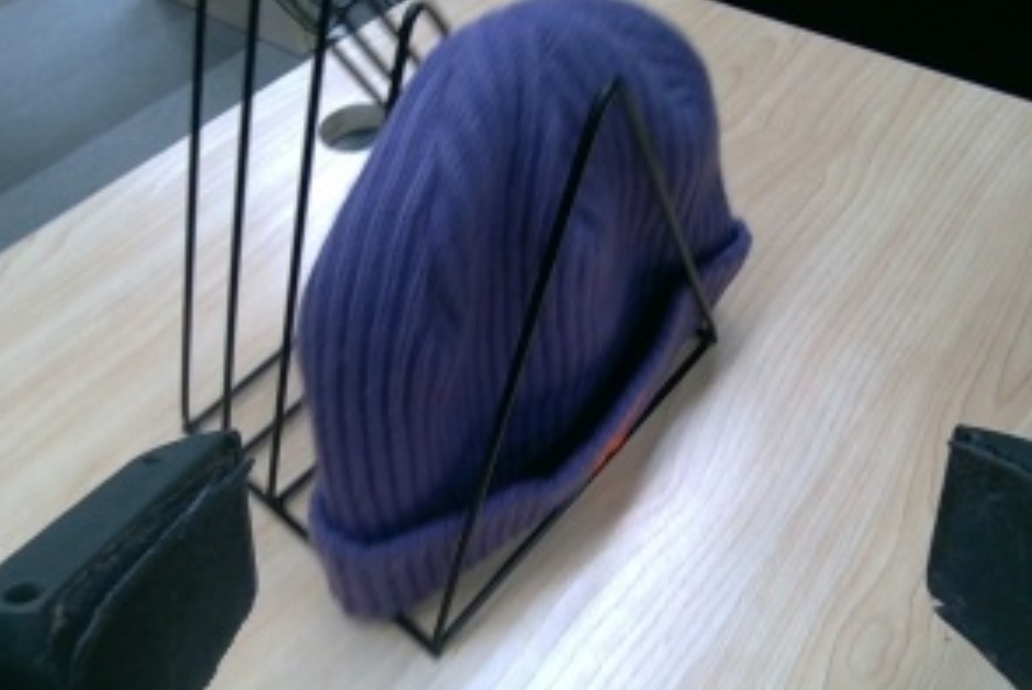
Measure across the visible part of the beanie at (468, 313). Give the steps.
Physical span ≈ 17.9 cm
Endpoints: (312, 491), (697, 55)
Span in the image = sqrt((697 - 312)^2 + (491 - 55)^2) = 582 px
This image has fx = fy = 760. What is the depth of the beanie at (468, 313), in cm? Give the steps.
Depth = focal length * physical span / span in the image = 760 * 17.9 / 582 = 23.4 cm
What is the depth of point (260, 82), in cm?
152.0
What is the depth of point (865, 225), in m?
0.394
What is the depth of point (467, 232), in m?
0.184
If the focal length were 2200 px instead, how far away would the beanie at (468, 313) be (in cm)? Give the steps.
Depth = focal length * physical span / span in the image = 2200 * 17.9 / 582 = 67.7 cm
